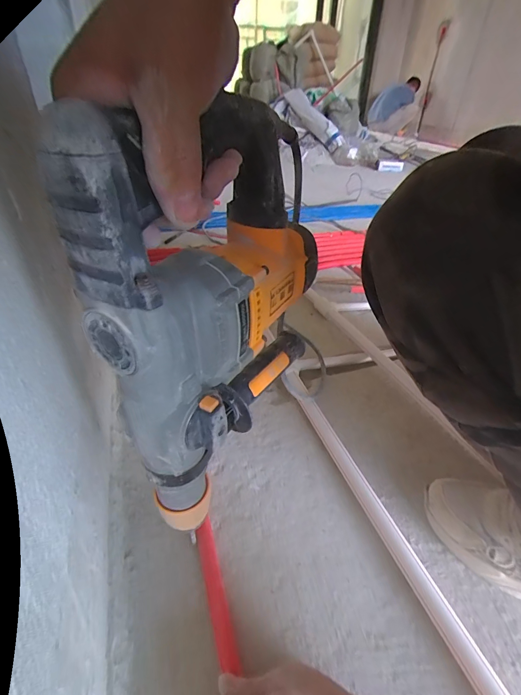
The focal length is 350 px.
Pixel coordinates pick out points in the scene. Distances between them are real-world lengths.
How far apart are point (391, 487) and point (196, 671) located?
0.326 m

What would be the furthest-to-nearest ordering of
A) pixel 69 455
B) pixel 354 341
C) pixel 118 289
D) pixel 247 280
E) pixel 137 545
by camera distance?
1. pixel 354 341
2. pixel 137 545
3. pixel 69 455
4. pixel 247 280
5. pixel 118 289

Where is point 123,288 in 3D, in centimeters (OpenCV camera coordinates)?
(-6.9, -3.0, 17.6)

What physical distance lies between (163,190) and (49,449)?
21.7cm

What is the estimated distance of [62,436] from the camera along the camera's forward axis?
1.015 feet

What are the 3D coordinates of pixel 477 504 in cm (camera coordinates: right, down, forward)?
(27.5, 19.9, 44.1)

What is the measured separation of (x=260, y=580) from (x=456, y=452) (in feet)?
1.185

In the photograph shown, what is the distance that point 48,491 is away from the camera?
25.5 centimetres

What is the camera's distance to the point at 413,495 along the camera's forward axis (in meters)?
0.501

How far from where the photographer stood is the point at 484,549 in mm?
403

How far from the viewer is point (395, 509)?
48.3cm

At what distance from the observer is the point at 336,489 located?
50.9 cm

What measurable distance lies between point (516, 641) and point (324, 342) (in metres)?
0.583

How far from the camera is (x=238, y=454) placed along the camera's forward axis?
54.0cm

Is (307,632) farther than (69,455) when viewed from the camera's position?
Yes

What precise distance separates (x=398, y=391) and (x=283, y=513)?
0.347 m

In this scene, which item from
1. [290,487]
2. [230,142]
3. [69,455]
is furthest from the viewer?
[290,487]

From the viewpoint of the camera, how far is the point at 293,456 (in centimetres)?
55.4

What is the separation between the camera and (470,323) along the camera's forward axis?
0.229 metres

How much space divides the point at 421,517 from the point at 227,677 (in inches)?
11.93

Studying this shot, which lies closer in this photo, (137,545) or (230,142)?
(230,142)

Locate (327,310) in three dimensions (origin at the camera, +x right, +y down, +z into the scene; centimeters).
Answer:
(16.9, -9.4, 88.3)

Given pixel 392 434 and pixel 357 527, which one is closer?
pixel 357 527
